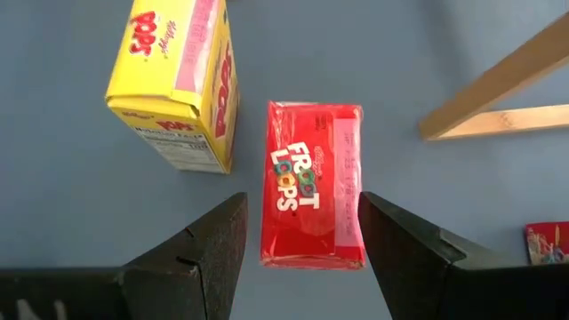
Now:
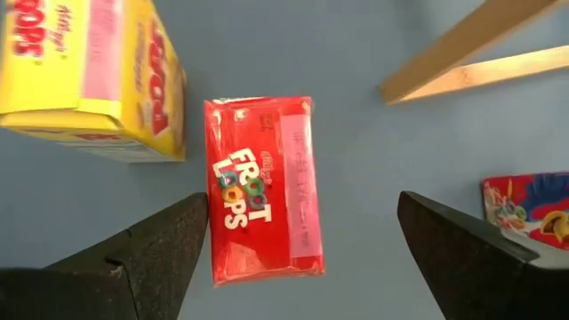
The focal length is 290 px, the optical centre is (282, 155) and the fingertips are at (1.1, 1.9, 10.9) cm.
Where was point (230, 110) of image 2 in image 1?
[290, 111]
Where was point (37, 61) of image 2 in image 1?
[145, 59]
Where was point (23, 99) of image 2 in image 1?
[130, 85]
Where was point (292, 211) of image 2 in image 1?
[338, 201]
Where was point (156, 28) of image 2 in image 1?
[229, 49]
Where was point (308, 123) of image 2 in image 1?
[358, 128]
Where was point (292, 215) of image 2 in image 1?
[338, 205]
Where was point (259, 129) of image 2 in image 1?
[314, 128]
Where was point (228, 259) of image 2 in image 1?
[276, 238]
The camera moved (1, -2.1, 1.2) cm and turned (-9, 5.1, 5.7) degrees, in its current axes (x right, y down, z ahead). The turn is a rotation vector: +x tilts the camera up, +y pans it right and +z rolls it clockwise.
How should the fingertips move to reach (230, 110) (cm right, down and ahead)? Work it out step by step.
Same point in image 1: (290, 111)
Lens distortion: small
Without the rotation = (290, 111) rotated by (9, -5.1, -5.7) degrees = (257, 63)
Disparity in y = 63 - 110 = -47 px
Pixels from centre = 63 - 155 = -92 px
Depth = (focal length * move down - pixels from centre * move ahead) / disparity = (290 * (-2.1) - (-92) * 1.2) / (-47) = (-609 - (-110.4)) / (-47) = -498.6 / (-47) = 10.6 cm
Right of the camera = (x - centre x) * depth / focal length = (230 - 282) * 10.6 / 290 = -1.9 cm
Down from the camera = (y - centre y) * depth / focal length = (110 - 155) * 10.6 / 290 = -1.6 cm
From the fingertips = (right, down, depth) - fingertips = (-1.9, -1.6, 10.6) - (1.1, 1.9, 10.9) = (-3.0, -3.5, -0.3) cm
If I closed now, would that point be between the fingertips? no
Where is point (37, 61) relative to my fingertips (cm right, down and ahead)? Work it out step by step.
Same point in image 1: (145, 59)
Lens distortion: small
Without the rotation = (145, 59) rotated by (9, -5.1, -5.7) degrees = (89, 16)
Disparity in x = 89 - 37 = 52 px
Pixels from centre = 89 - 282 = -193 px
Depth = (focal length * move right - pixels from centre * move ahead) / disparity = (290 * 1 - (-193) * 1.2) / 52 = (290 - (-231.6)) / 52 = 521.6 / 52 = 10.0 cm
Right of the camera ~ -8.6 cm
Down from the camera ~ -3.3 cm
From the fingertips = (right, down, depth) - fingertips = (-8.6, -3.3, 10.0) - (1.1, 1.9, 10.9) = (-9.7, -5.2, -0.9) cm
If I closed now, would that point be between the fingertips? no
